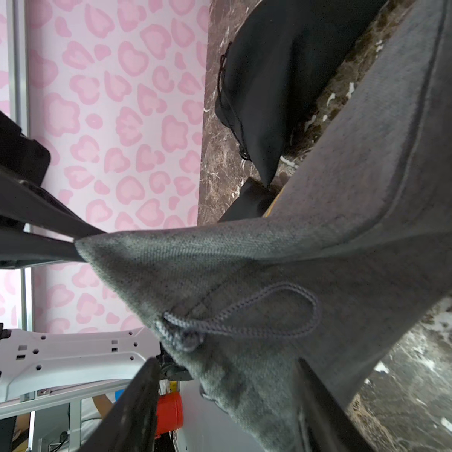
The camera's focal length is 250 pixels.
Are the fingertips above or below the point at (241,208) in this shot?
below
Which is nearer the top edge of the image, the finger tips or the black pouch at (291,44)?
the black pouch at (291,44)
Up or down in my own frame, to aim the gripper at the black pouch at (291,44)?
up
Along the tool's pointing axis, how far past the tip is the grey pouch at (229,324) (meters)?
0.013
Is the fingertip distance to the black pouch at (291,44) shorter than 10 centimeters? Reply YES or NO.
NO
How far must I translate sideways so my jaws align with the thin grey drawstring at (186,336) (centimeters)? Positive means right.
-1.5
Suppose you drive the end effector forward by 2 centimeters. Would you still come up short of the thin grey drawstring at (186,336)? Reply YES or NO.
NO
